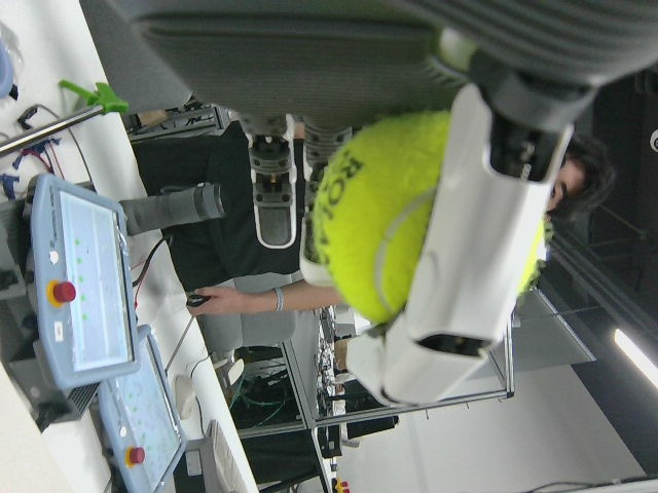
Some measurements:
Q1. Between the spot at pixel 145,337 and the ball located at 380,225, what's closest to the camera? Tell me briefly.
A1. The nearer one is the ball located at 380,225.

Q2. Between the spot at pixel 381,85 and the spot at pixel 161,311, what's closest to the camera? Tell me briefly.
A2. The nearer one is the spot at pixel 381,85.

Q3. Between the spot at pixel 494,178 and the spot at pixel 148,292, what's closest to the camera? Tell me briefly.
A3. The nearer one is the spot at pixel 494,178.

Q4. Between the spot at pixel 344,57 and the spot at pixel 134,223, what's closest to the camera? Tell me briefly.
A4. The nearer one is the spot at pixel 344,57.

